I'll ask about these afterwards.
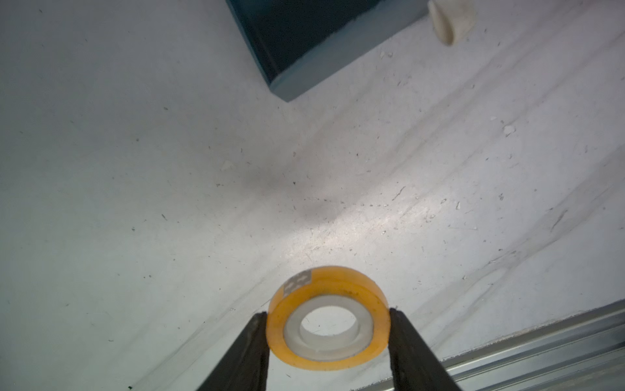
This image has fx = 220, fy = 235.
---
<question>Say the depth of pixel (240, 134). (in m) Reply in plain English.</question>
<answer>The distance from the camera to pixel (240, 134) is 0.142 meters.</answer>
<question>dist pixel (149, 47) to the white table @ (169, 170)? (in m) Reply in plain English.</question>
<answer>The white table @ (169, 170) lies at a distance from pixel (149, 47) of about 0.067 meters.</answer>
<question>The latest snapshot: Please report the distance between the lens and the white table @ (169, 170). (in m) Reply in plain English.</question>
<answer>The white table @ (169, 170) is at a depth of 0.145 meters.</answer>
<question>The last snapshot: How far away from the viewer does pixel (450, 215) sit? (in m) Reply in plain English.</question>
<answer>The camera's distance to pixel (450, 215) comes out to 0.171 meters.</answer>
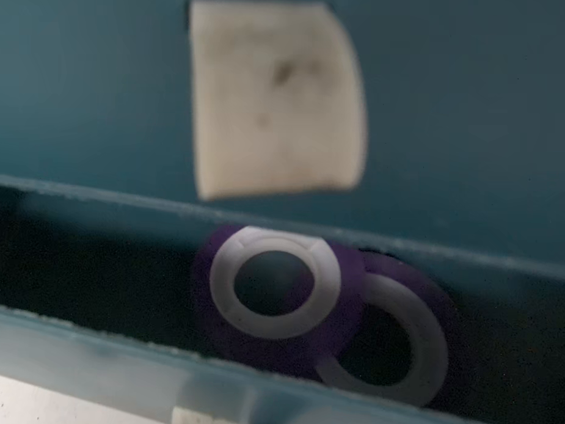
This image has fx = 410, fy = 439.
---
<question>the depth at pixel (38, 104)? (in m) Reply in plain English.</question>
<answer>The camera's distance to pixel (38, 104) comes out to 0.051 meters.</answer>
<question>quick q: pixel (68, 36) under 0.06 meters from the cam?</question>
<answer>yes</answer>
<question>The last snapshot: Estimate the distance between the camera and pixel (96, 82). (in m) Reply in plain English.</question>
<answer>Seen from the camera, pixel (96, 82) lies at a depth of 0.048 meters.</answer>
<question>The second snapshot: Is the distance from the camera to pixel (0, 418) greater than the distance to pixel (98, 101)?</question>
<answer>yes</answer>
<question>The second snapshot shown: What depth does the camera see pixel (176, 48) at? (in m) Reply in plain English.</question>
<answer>The camera's distance to pixel (176, 48) comes out to 0.046 meters.</answer>
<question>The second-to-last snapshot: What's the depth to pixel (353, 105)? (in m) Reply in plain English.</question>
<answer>Pixel (353, 105) appears at a camera distance of 0.143 meters.</answer>
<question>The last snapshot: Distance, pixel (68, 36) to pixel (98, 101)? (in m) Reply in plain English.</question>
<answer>In the real scene, pixel (68, 36) and pixel (98, 101) are separated by 0.008 meters, point to point.</answer>
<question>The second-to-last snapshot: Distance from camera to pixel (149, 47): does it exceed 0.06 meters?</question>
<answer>yes</answer>
